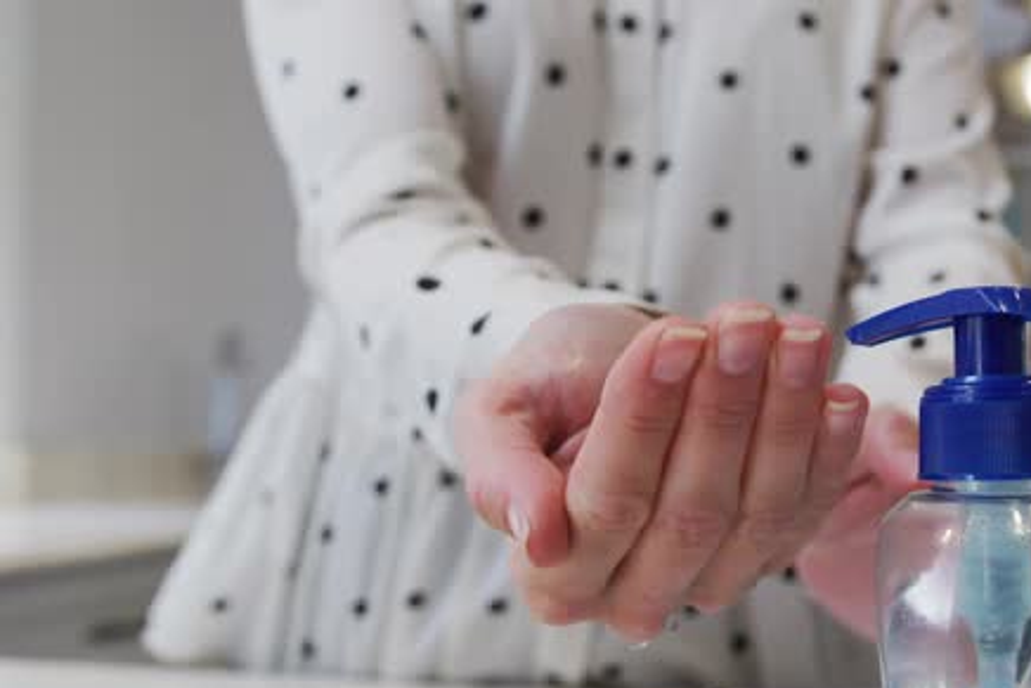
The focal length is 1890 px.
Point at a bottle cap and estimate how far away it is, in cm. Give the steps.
Position in the image: (982, 386)
Endpoints: (942, 294), (1022, 478)
Apparent span = √((1022 − 942)² + (478 − 294)²) = 201 px
Actual span ≈ 4.4 cm
Distance from the camera = focal length × actual span ÷ apparent span = 1890 × 4.4 ÷ 201 = 41.4 cm
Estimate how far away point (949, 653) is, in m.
0.432
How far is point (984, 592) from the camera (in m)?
0.428
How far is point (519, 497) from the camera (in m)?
0.449
